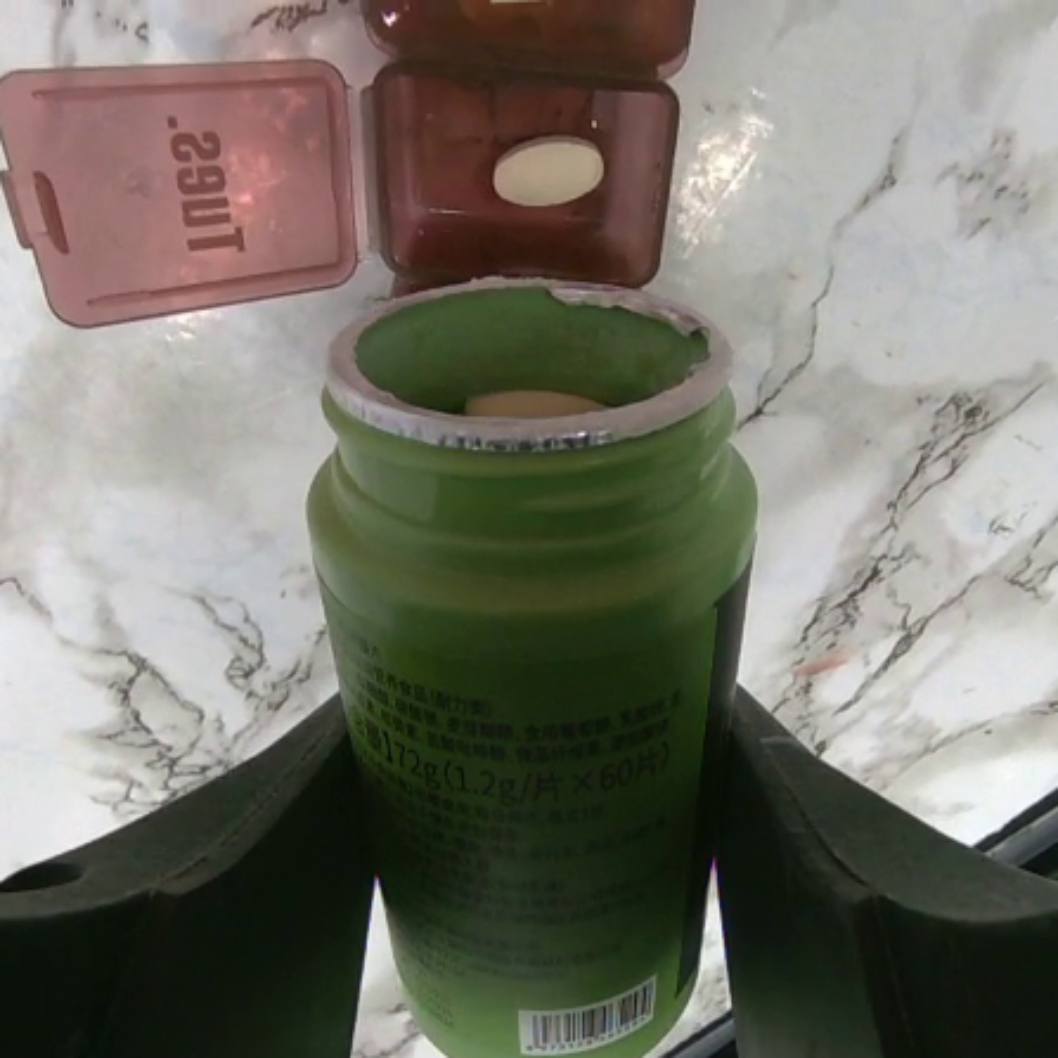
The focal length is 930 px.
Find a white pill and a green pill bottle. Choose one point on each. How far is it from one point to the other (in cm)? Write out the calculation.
White pill: pixel (545, 171), depth ~ 13.3 cm
Green pill bottle: pixel (533, 578), depth ~ 8.7 cm
Difference in the image plane ~ 5.9 cm
Depth difference = 13.3 - 8.7 = 4.6 cm
Total distance = sqrt(difference in the image plane**2 + depth difference**2) = sqrt(5.9**2 + 4.6**2) = 7.5 cm
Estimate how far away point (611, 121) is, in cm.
12.6
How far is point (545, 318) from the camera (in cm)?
10.9
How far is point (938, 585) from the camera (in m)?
0.20
